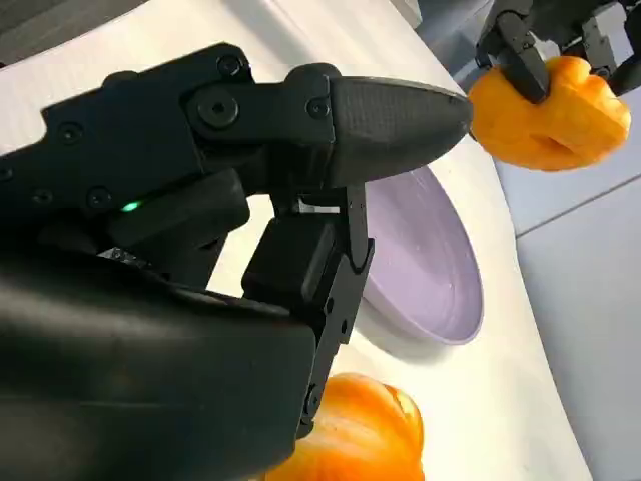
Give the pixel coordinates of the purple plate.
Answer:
[432, 261]

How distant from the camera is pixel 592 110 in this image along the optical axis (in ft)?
0.752

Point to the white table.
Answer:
(150, 40)

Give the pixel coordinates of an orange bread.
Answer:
(365, 436)
